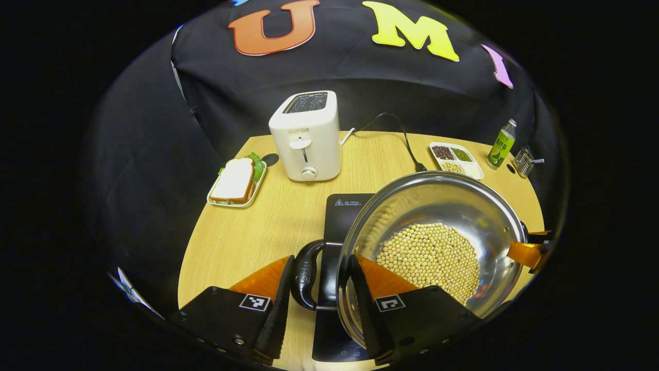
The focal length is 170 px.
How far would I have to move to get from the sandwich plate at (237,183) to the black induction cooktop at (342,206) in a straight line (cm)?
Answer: about 21.7 centimeters
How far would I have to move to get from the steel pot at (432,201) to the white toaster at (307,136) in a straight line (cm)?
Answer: about 21.5 centimeters
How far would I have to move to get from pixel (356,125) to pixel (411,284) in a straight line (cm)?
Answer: about 53.5 centimeters
